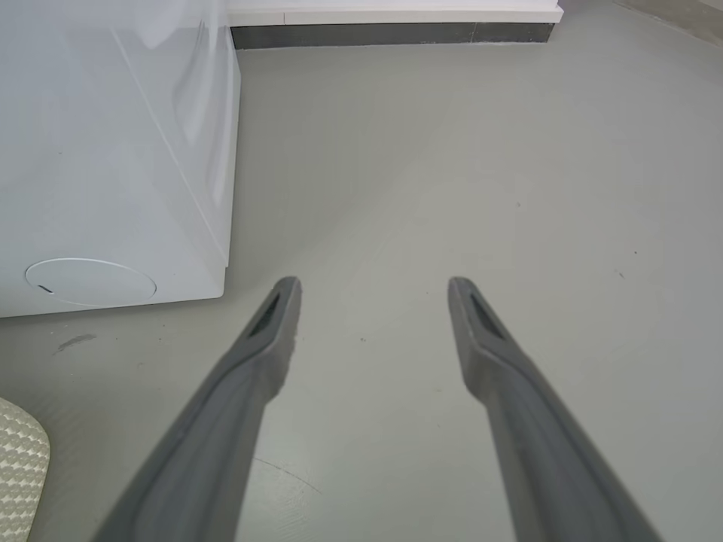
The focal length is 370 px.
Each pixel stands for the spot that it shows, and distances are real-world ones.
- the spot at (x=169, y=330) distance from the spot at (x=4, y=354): 19.2 cm
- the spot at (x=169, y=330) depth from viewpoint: 45.9 cm
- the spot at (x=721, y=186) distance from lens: 60.8 cm
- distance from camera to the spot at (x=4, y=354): 43.4 cm
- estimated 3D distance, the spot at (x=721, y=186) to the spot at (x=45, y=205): 92.5 cm
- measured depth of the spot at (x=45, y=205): 27.9 cm
